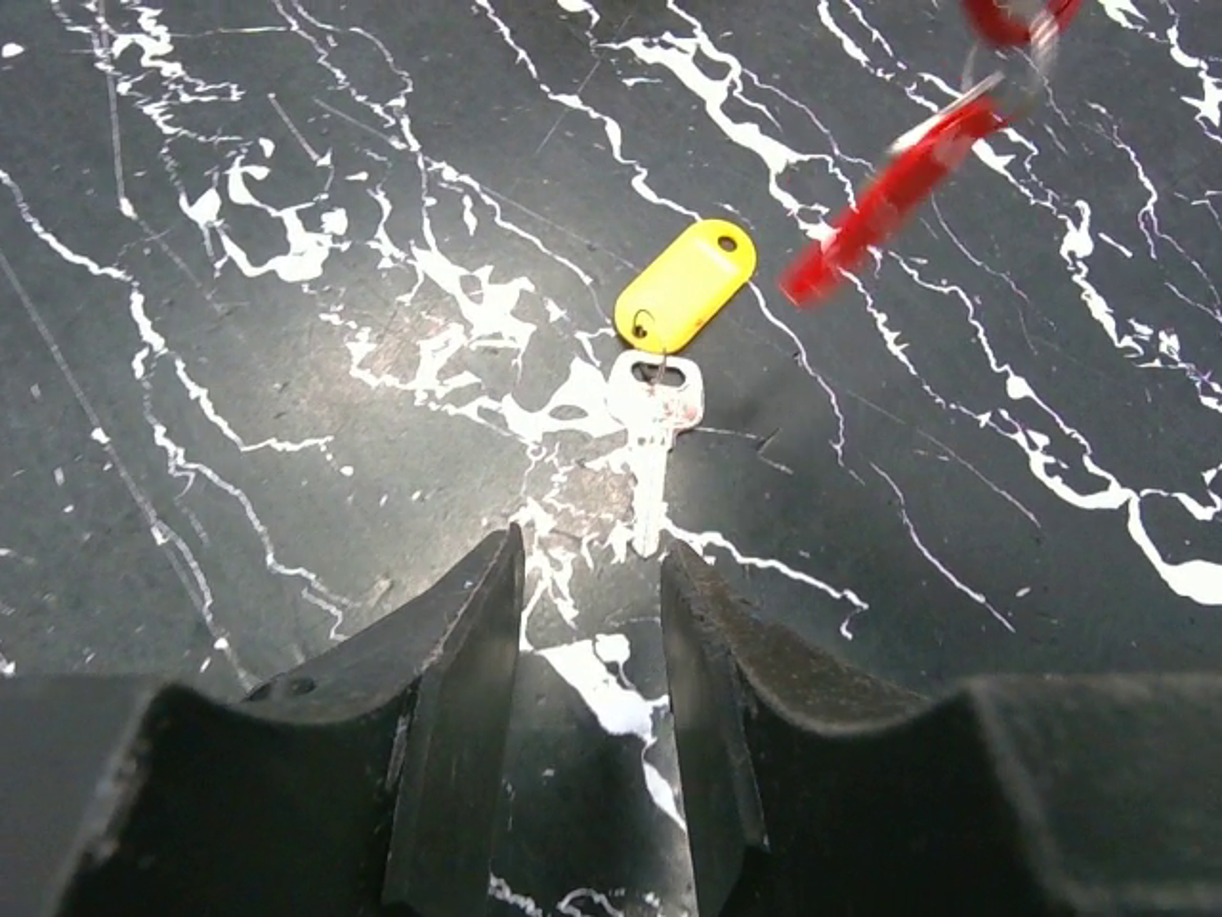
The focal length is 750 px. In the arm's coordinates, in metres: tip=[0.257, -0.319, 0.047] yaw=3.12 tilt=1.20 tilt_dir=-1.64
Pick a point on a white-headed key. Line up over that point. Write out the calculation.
White-headed key: at (655, 396)
Going straight down, the gripper lands at: (572, 585)
Error right in the image ≈ 0.021 m
Error up in the image ≈ 0.049 m
Image right, in the arm's axes = (cos(yaw), sin(yaw)) = (cos(3.12), sin(3.12)) = (-1.000, 0.022)
Image up, in the arm's axes = (-sin(yaw), cos(yaw)) = (-0.022, -1.000)
Move = error right × image right + error up × image up = 0.021 × (-1.000, 0.022) + 0.049 × (-0.022, -1.000) = (-0.022, -0.049) m
New position = tip + move = (0.257, -0.319) + (-0.022, -0.049) = (0.235, -0.368) m
Distance to move = √((-0.022)² + (-0.049)²) = 0.054 m
Lined up before moving (within 0.02 m)? 0.054 ≥ 0.02, so no
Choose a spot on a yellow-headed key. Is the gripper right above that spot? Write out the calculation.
Yellow-headed key: at (694, 277)
Going straight down, the gripper lands at: (572, 585)
Error right in the image ≈ 0.031 m
Error up in the image ≈ 0.083 m
Image right, in the arm's axes = (cos(yaw), sin(yaw)) = (cos(3.12), sin(3.12)) = (-1.000, 0.022)
Image up, in the arm's axes = (-sin(yaw), cos(yaw)) = (-0.022, -1.000)
Move = error right × image right + error up × image up = 0.031 × (-1.000, 0.022) + 0.083 × (-0.022, -1.000) = (-0.033, -0.082) m
New position = tip + move = (0.257, -0.319) + (-0.033, -0.082) = (0.224, -0.401) m
Distance to move = √((-0.033)² + (-0.082)²) = 0.088 m
Lined up (within 0.02 m)? 0.088 ≥ 0.02, so no
